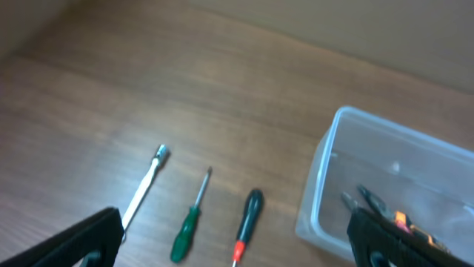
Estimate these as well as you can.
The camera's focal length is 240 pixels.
Query: Measure the sideways offset of the green-handled screwdriver @ column 183, row 241 from the jaws.
Options: 0.069m to the right | 0.069m to the left
Result: 0.069m to the left
Query: Looking at the image, how far left or right of the fingertips is the black-handled screwdriver @ column 254, row 203?
Options: 0.024m to the right | 0.024m to the left
Result: 0.024m to the right
Query: wrist camera vertical offset from the tool axis to the green-handled screwdriver @ column 183, row 241
Options: 0.188m down | 0.188m up
Result: 0.188m down
Query: Please report the distance between the lens and the green-handled screwdriver @ column 183, row 241.
Options: 0.310m | 0.077m | 0.154m | 0.623m
Result: 0.310m
Query: What's the z-distance of the black-handled screwdriver @ column 254, row 203 from the camera?
Options: 0.338m | 0.550m
Result: 0.338m
